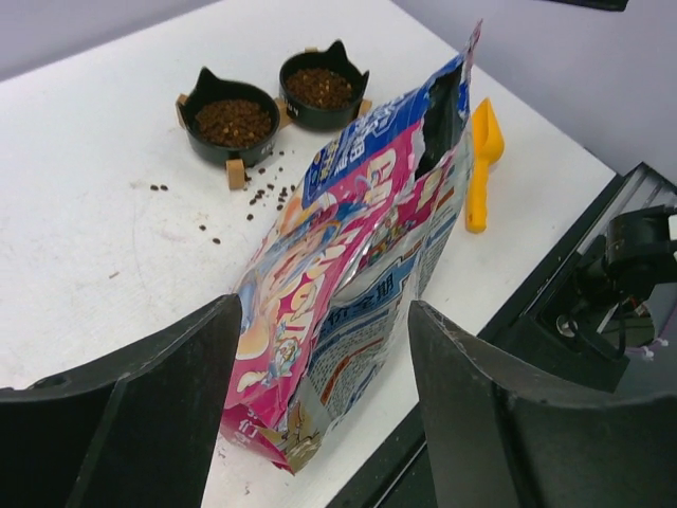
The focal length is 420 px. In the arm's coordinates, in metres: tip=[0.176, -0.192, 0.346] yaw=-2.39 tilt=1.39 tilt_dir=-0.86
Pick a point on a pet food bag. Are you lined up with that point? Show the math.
Pet food bag: at (353, 248)
Where the gripper would land if it went straight down: (307, 345)
Offset right in the image ≈ 0.022 m
Offset up in the image ≈ 0.054 m
Image right, in the arm's axes = (cos(yaw), sin(yaw)) = (cos(-2.39), sin(-2.39)) = (-0.731, -0.683)
Image up, in the arm's axes = (-sin(yaw), cos(yaw)) = (0.683, -0.731)
Move = offset right * image right + offset up * image up = 0.022 * (-0.731, -0.683) + 0.054 * (0.683, -0.731) = (0.021, -0.054) m
New position = tip + move = (0.176, -0.192) + (0.021, -0.054) = (0.197, -0.246) m
Length of the move = sqrt(0.021^2 + (-0.054)^2) = 0.058 m
Lined up (within 0.02 m)? 0.058 >= 0.02, so no
